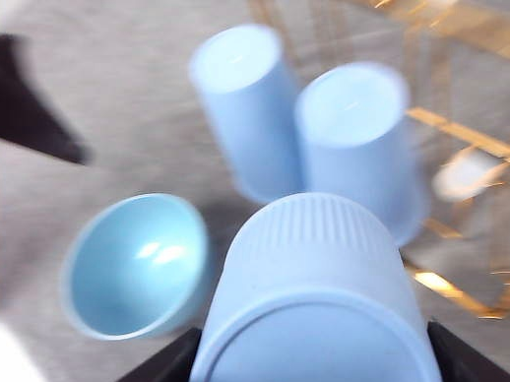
1. What's the grasp width for the bowl at x=138, y=278? I need it in centimeters. Number only.
10.9
2. Say how far the bowl at x=138, y=278 is from the cup at x=315, y=378. I need it in centimeters. Number only.
30.5
3. How far from the camera would you say the bowl at x=138, y=278 is? I need it in centimeters. Number only.
36.2
